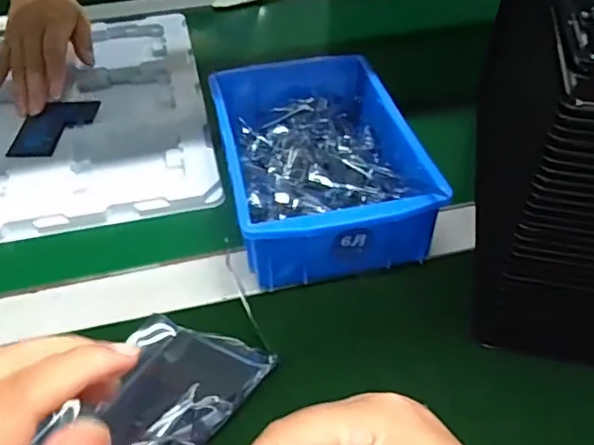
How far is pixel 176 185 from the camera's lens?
472 mm

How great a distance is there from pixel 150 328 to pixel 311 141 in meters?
0.182

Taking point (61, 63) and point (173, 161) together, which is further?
point (61, 63)

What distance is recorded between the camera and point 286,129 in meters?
0.466

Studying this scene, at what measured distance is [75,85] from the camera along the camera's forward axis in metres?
0.580

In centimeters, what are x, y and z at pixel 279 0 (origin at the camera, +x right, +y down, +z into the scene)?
(-2.2, -27.9, 74.6)

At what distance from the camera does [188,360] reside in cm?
35.7

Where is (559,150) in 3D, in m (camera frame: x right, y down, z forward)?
(0.117, -0.032, 0.266)

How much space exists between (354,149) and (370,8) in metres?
0.348

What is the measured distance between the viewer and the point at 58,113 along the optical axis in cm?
53.0

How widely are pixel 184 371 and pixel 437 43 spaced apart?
45.9 cm

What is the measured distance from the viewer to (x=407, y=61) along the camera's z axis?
62.3 cm

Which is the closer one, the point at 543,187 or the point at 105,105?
the point at 543,187

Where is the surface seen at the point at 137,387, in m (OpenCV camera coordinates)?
(-0.091, 0.094, 0.338)

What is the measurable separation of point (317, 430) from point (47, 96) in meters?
0.447

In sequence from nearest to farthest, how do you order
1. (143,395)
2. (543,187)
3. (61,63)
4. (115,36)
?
1. (543,187)
2. (143,395)
3. (61,63)
4. (115,36)

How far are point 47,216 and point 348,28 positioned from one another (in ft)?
1.347

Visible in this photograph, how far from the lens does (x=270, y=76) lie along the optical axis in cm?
49.9

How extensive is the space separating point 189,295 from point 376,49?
1.229ft

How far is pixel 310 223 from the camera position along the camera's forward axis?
1.148 feet

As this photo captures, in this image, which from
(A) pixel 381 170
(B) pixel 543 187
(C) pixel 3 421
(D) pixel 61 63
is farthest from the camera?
(D) pixel 61 63

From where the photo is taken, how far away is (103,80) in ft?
1.946

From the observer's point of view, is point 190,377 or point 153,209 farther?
point 153,209
